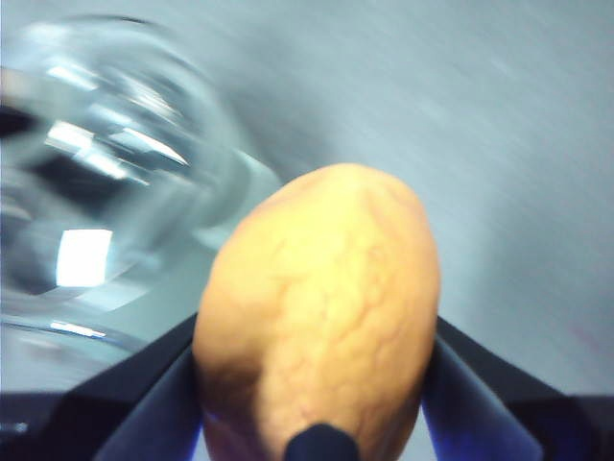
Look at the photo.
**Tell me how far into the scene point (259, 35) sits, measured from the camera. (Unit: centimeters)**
approximately 55.8 cm

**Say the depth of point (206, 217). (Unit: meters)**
approximately 0.299 m

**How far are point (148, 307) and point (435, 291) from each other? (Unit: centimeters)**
approximately 25.1 cm

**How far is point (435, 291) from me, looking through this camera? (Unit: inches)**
approximately 4.3 in

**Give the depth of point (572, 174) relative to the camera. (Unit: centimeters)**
approximately 39.2 cm

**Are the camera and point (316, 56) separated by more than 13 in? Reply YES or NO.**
YES

